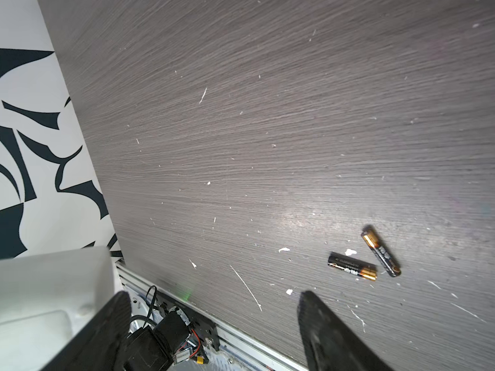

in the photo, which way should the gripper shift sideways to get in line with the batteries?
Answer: Right.
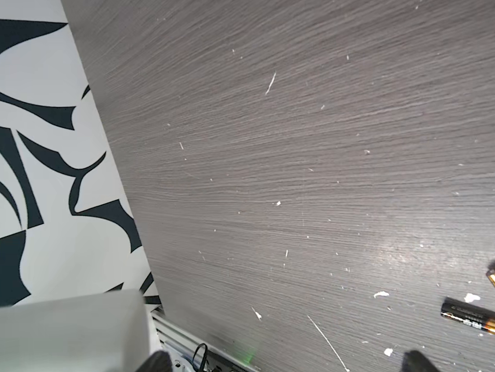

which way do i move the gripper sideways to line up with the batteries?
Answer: Right.
